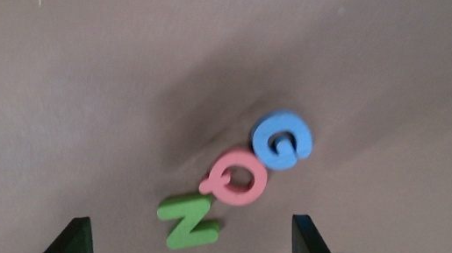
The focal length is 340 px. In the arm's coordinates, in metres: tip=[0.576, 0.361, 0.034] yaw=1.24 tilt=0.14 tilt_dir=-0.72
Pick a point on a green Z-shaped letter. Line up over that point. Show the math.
Green Z-shaped letter: pixel (190, 233)
Spot straight below the gripper: (197, 188)
Error right in the image ~ -0.006 m
Error up in the image ~ -0.029 m
Image right, in the arm's axes = (cos(yaw), sin(yaw)) = (cos(1.24), sin(1.24)) = (0.325, 0.946)
Image up, in the arm's axes = (-sin(yaw), cos(yaw)) = (-0.946, 0.325)
Move = error right * image right + error up * image up = -0.006 * (0.325, 0.946) + (-0.029) * (-0.946, 0.325) = (0.025, -0.015) m
New position = tip + move = (0.576, 0.361) + (0.025, -0.015) = (0.601, 0.346) m
Length of the move = sqrt(0.025**2 + (-0.015)**2) = 0.029 m
Lined up before moving (within 0.02 m)? 0.029 >= 0.02, so no
